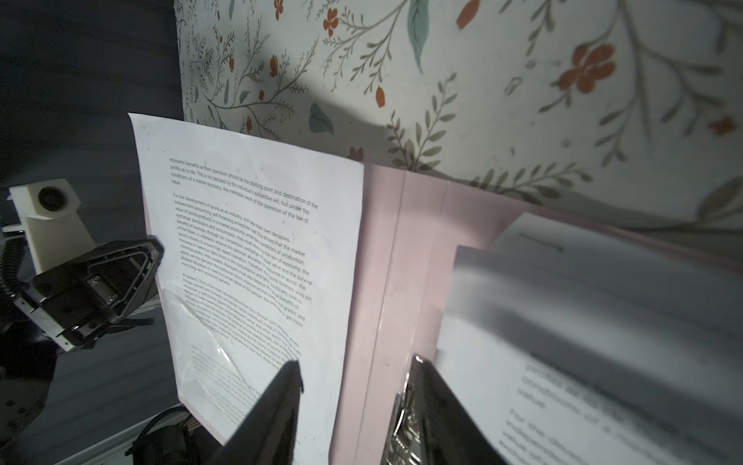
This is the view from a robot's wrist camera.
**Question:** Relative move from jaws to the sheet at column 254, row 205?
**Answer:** 7.1 cm to the left, 1.7 cm up and 10.9 cm forward, relative to the hand.

